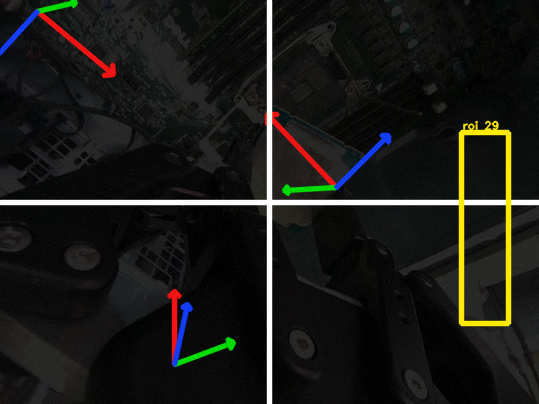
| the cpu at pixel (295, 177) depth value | 14.5 centimetres |
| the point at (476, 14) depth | 25.2 centimetres |
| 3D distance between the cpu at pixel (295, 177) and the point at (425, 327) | 7.5 centimetres |
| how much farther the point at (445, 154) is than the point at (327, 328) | 18.8 centimetres |
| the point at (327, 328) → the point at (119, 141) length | 31.7 centimetres |
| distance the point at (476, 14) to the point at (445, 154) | 10.7 centimetres |
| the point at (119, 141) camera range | 33.4 centimetres |
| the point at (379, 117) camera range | 29.8 centimetres |
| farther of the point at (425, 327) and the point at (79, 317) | the point at (425, 327) |
